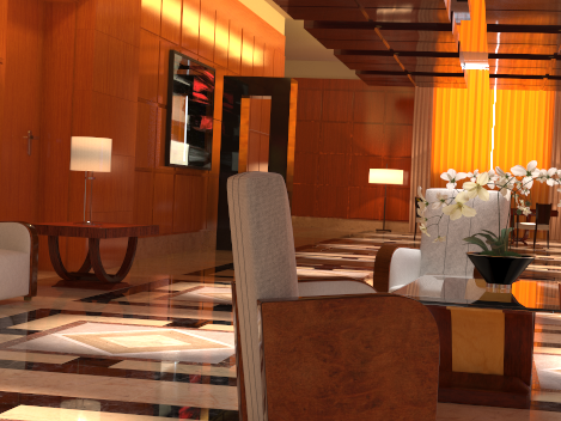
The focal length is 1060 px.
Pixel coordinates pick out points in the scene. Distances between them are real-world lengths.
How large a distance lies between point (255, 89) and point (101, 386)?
10671 mm

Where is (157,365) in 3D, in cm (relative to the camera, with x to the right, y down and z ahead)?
(-62, 78, 534)

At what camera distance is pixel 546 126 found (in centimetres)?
2540

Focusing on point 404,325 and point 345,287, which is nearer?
point 404,325

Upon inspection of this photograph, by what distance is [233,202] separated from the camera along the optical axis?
3.60m

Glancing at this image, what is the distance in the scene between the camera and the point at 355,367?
10.6 ft

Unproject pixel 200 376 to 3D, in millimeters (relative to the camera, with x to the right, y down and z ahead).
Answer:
(-382, 793, 5084)

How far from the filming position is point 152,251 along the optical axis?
13.1 m

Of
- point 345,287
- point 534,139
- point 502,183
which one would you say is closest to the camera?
point 345,287

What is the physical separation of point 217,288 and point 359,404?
6.27 m

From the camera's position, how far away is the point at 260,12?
1820 centimetres

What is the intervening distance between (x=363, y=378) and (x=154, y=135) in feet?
32.4

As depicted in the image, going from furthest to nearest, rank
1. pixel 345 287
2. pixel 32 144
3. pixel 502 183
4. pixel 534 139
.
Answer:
pixel 534 139 → pixel 32 144 → pixel 502 183 → pixel 345 287

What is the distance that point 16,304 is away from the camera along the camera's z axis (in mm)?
7656

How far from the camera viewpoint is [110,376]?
4991 mm

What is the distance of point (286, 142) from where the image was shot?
591 inches

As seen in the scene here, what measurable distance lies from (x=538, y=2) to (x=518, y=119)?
13226 mm

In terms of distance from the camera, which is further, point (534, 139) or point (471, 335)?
point (534, 139)

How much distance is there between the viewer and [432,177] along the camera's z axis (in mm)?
25970

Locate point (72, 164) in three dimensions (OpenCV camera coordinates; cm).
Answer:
(-174, -38, 894)

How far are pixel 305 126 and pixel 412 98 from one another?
108 inches

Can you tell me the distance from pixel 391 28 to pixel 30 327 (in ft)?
32.4

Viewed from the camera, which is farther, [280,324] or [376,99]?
[376,99]
